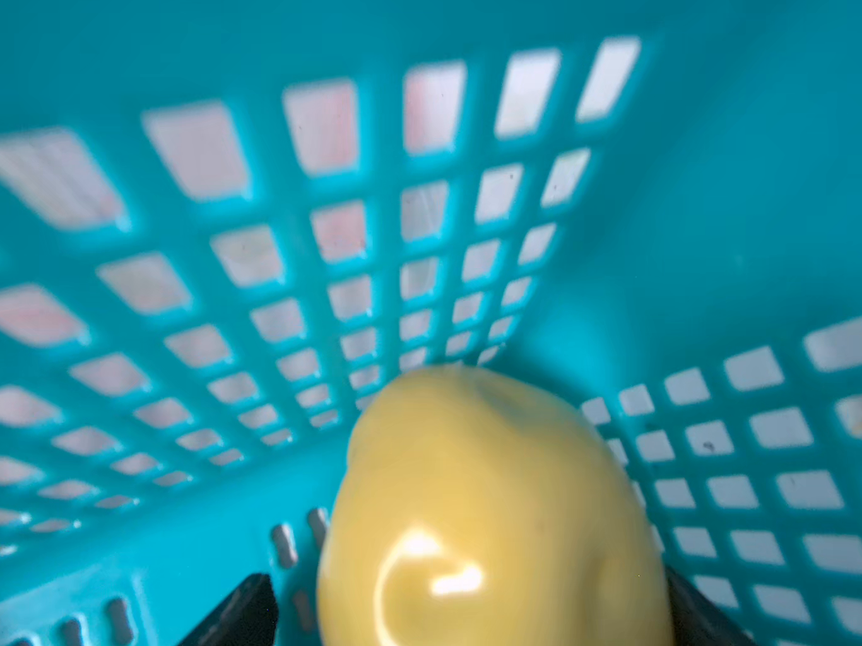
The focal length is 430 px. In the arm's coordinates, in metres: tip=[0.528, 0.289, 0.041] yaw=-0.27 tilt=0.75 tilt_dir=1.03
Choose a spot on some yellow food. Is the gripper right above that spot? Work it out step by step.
Yellow food: at (491, 581)
Where the gripper would land: (449, 593)
Error right in the image: about -0.002 m
Error up in the image: about 0.010 m
Image right, in the arm's axes = (cos(yaw), sin(yaw)) = (cos(-0.27), sin(-0.27)) = (0.964, -0.267)
Image up, in the arm's axes = (-sin(yaw), cos(yaw)) = (0.267, 0.964)
Move = error right * image right + error up * image up = -0.002 * (0.964, -0.267) + 0.010 * (0.267, 0.964) = (0.001, 0.010) m
Target = tip + move = (0.528, 0.289) + (0.001, 0.010) = (0.529, 0.299) m
Distance to move = sqrt(0.001^2 + 0.010^2) = 0.010 m
Lined up (within 0.02 m)? 0.010 < 0.02, so yes
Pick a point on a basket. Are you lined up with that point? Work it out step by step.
Basket: at (743, 227)
Where the gripper would land: (449, 593)
Error right in the image: about 0.035 m
Error up in the image: about 0.060 m
Image right, in the arm's axes = (cos(yaw), sin(yaw)) = (cos(-0.27), sin(-0.27)) = (0.964, -0.267)
Image up, in the arm's axes = (-sin(yaw), cos(yaw)) = (0.267, 0.964)
Move = error right * image right + error up * image up = 0.035 * (0.964, -0.267) + 0.060 * (0.267, 0.964) = (0.050, 0.048) m
Target = tip + move = (0.528, 0.289) + (0.050, 0.048) = (0.578, 0.337) m
Distance to move = sqrt(0.050^2 + 0.048^2) = 0.069 m
Lined up (within 0.02 m)? 0.069 >= 0.02, so no
